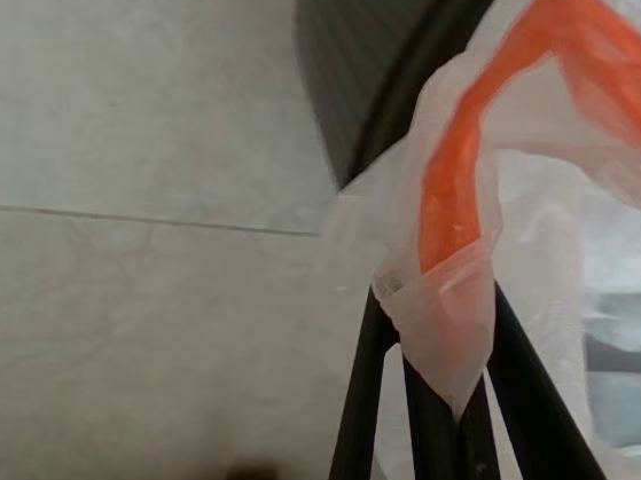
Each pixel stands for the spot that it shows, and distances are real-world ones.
The distance from the spot at pixel [79, 67] to the spot at pixel [274, 231] is 6.0 inches.
The range from the camera to the spot at pixel [53, 117] is 17.3 inches.
The spot at pixel [248, 48] has a depth from the camera of 17.3 inches.
Subtracting the depth of the spot at pixel [79, 67] from that of the spot at pixel [295, 258] gives 3.3 inches.
From where the picture was taken, the spot at pixel [274, 231] is about 19.6 inches away.
The straight-line distance between the spot at pixel [148, 108] and the spot at pixel [248, 48] is 2.6 inches.
The distance from the camera to the spot at pixel [205, 191] is 18.7 inches.
